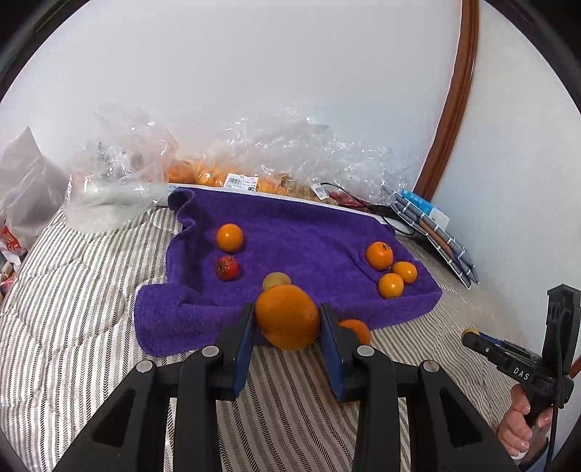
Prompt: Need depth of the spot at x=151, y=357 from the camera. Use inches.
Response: 5.2 in

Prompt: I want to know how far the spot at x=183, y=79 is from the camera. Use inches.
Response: 11.7 in

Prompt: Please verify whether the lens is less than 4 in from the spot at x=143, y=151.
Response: no

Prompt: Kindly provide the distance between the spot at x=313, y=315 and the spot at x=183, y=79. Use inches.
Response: 18.1 in

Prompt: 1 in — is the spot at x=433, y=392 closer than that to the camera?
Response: no

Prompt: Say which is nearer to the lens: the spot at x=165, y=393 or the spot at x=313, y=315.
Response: the spot at x=165, y=393

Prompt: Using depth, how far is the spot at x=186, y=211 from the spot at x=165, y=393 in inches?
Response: 7.7 in

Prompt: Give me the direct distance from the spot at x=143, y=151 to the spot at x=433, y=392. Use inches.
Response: 13.5 in

